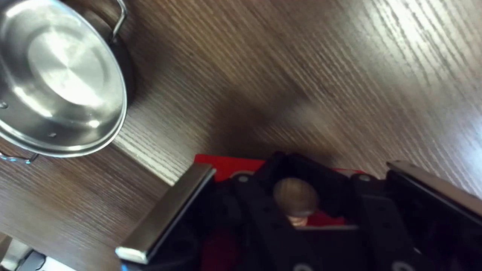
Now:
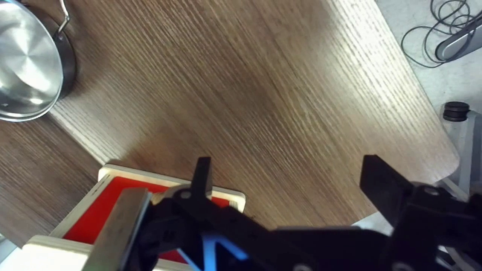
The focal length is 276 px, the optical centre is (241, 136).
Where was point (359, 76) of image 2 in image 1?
out of view
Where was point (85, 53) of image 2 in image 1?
[144, 55]
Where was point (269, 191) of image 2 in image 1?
hidden
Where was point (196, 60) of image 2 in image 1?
[297, 48]
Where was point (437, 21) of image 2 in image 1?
out of view
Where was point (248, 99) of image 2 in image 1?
[366, 94]
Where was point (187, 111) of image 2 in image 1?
[282, 117]
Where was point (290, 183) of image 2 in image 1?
hidden
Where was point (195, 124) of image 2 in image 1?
[292, 131]
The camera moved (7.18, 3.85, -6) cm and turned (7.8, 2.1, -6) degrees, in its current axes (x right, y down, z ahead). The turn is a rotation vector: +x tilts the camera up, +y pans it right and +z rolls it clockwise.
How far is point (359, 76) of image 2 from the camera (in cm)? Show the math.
In image 1: out of view, so can't triangulate
Estimated depth ≈ 23.7 cm
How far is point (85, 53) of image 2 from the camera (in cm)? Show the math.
In image 1: (144, 55)
Lens distortion: small
Corrected for the turn = (144, 55) rotated by (-7.8, -2.1, 6) degrees = (143, 84)
Shift in x = 143 − 85 = 58 px
Pixels from centre = 143 − 241 = -98 px
Depth = (focal length × move right − pixels from centre × move ahead) ÷ shift = (276 × 7.18 − (-98) × (-6)) ÷ 58 = (1981.68 − 588) ÷ 58 = 1393.68 ÷ 58 = 24.0 cm
